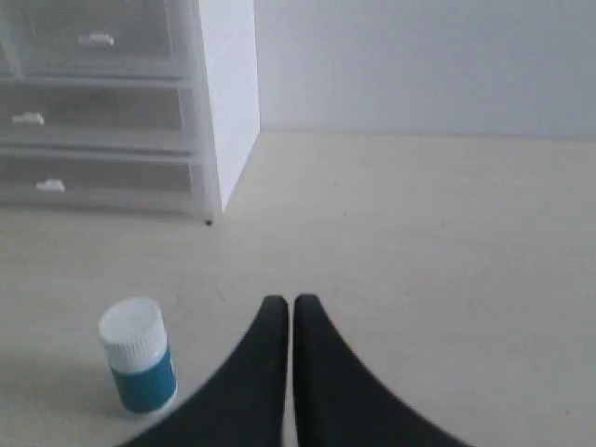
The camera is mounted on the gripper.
[request] Estimate depth: the bottle. Use centimetres.
[reply] ~27.3 centimeters.
[request] Self-check: in my camera frame, up or down to aim at the bottle?
[reply] Down.
[request] Is the gripper currently to the right of the bottle, so that it must move left? True or false?
[reply] True.
